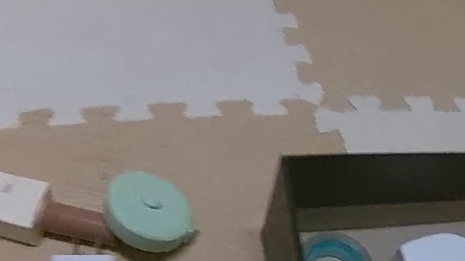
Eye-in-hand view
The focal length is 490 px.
1. To set a sponge in the same half of the image as the white cube cap seen at (11,206), should the robot put it in the left or right half?
Options: left | right
left
2. If this photo were rotated 180 degrees, would the mint-green round tape measure end up to the right or left of the white cube cap seen at (11,206)?
Options: left | right
left
3. To slide the mint-green round tape measure away from the centre of the photo, which side of it should you push on, right or left?
Options: left | right
right
